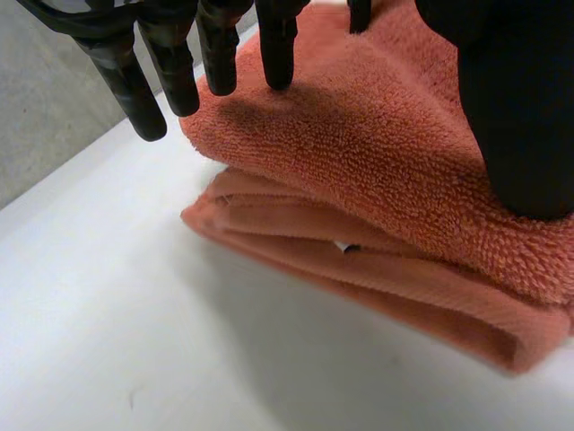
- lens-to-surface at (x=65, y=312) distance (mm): 218
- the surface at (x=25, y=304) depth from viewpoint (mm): 245
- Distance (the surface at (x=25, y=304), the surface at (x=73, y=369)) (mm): 99
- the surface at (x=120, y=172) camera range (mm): 369
